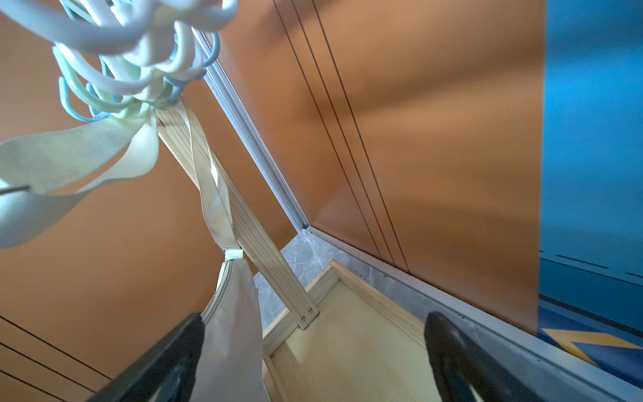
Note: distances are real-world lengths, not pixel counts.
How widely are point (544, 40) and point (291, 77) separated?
313mm

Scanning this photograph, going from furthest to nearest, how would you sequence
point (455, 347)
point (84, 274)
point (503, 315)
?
point (84, 274) → point (503, 315) → point (455, 347)

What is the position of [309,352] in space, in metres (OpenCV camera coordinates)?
(-0.009, 0.278, 0.431)

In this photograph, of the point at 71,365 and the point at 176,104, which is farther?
the point at 71,365

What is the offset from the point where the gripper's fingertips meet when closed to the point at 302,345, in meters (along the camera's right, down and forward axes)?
(-0.025, 0.226, 0.352)

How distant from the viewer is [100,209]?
1.672 ft

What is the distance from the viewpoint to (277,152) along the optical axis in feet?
2.06

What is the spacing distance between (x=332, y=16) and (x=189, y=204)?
54.3 centimetres

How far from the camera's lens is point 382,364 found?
36.1cm

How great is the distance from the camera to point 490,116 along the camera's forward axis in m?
0.21

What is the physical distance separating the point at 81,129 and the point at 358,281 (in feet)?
1.43

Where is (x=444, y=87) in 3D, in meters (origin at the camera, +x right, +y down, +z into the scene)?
(0.128, -0.099, 0.221)

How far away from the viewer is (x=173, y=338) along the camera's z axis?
0.08 meters

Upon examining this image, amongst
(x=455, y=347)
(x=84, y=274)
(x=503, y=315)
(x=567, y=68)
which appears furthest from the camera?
(x=84, y=274)

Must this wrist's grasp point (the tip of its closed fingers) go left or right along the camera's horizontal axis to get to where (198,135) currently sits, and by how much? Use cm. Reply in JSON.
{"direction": "left", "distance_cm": 13.5}

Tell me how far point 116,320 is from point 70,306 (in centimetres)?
9.6

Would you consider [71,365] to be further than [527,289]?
Yes

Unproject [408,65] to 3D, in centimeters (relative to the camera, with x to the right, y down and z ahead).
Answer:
(9.7, -12.6, 23.3)

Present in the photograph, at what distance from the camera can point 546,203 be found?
218 mm

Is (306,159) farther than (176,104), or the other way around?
(306,159)

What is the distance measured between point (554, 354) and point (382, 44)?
0.44m

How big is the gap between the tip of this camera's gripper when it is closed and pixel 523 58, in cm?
22.9

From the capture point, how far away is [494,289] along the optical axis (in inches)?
13.19

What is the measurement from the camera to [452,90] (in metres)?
0.22

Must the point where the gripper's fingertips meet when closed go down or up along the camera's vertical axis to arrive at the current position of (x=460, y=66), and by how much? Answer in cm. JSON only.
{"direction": "up", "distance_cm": 15.9}

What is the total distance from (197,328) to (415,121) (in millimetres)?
274

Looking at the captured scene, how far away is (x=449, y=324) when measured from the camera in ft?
0.27
